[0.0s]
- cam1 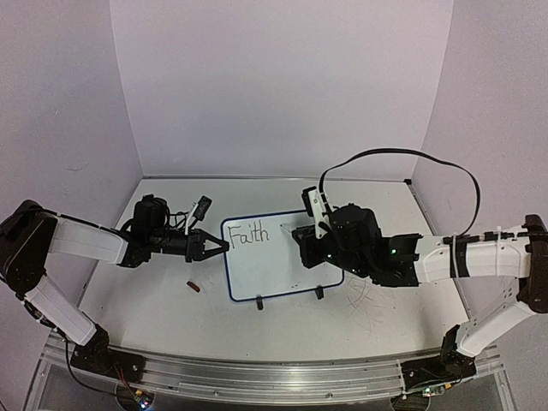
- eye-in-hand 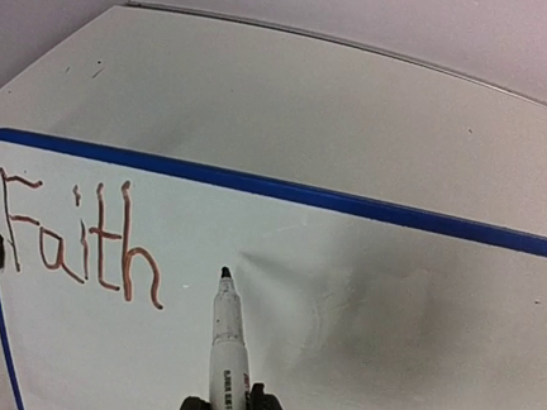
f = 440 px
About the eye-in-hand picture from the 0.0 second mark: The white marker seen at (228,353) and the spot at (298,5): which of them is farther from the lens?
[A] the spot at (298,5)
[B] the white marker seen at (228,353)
A
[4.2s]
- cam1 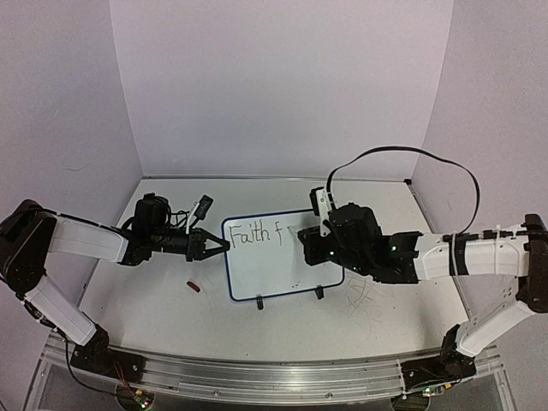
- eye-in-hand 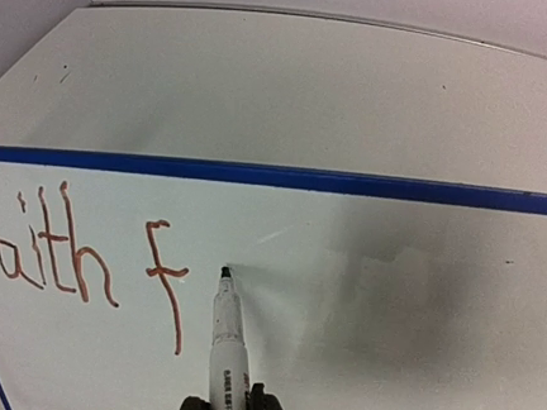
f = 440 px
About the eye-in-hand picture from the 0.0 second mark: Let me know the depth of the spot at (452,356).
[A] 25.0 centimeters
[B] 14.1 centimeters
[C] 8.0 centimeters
B
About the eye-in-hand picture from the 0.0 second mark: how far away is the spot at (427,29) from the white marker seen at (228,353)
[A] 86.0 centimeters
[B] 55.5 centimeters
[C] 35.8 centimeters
B
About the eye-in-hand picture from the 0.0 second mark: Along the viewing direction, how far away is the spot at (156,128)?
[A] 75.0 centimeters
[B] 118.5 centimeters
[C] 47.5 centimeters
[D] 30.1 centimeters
C
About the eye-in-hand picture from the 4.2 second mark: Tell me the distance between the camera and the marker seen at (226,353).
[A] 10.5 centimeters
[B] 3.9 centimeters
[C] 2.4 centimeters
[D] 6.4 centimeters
A
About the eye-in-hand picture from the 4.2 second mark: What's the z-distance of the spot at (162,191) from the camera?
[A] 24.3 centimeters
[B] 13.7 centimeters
B
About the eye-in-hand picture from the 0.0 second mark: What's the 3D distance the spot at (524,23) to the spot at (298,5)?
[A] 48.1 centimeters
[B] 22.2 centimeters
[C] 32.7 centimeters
C
